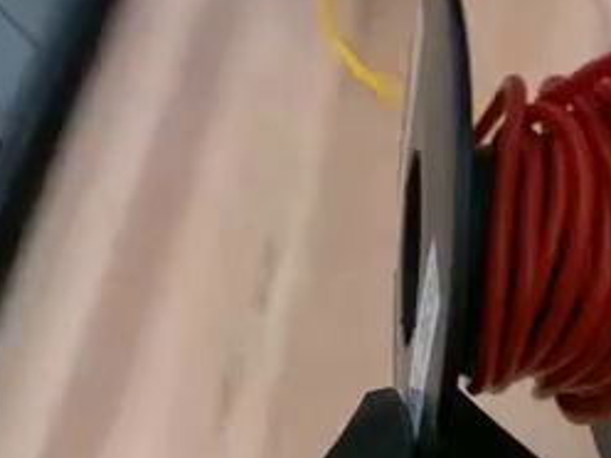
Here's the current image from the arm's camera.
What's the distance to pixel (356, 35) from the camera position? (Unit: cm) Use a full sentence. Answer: From the lens, pixel (356, 35) is about 29.6 cm away.
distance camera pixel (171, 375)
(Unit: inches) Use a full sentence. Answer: The distance from the camera to pixel (171, 375) is 10.1 in.
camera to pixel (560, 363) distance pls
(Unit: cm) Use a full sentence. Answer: Pixel (560, 363) has a depth from the camera of 9.5 cm.
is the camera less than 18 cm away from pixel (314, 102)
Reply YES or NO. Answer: NO
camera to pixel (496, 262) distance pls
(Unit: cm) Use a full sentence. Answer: Looking through the camera, pixel (496, 262) is about 9.2 cm away.
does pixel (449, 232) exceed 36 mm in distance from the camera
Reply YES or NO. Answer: YES
